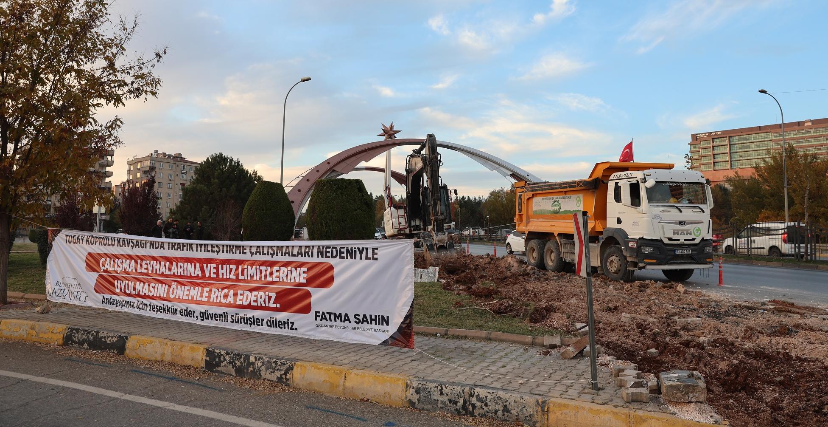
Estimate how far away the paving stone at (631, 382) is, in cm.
436.3
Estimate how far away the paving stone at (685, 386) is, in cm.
417.2
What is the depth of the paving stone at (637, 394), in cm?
421.5
